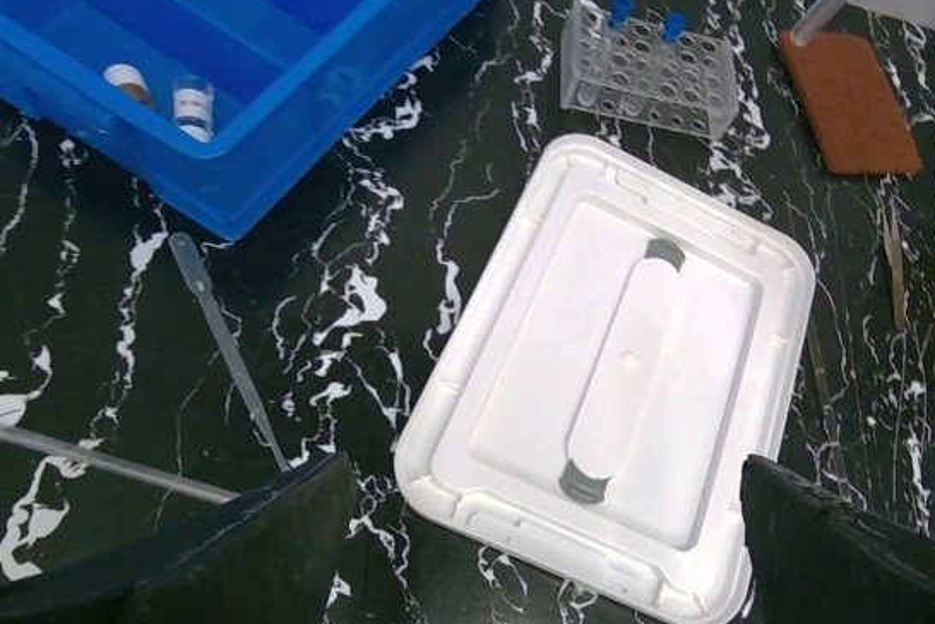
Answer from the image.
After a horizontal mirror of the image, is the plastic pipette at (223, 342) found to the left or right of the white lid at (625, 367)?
Right
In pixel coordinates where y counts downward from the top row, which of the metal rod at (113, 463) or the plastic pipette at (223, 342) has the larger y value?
The metal rod
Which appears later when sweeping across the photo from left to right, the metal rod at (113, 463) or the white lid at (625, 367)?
The white lid
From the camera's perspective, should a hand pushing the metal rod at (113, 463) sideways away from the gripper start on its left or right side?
Right
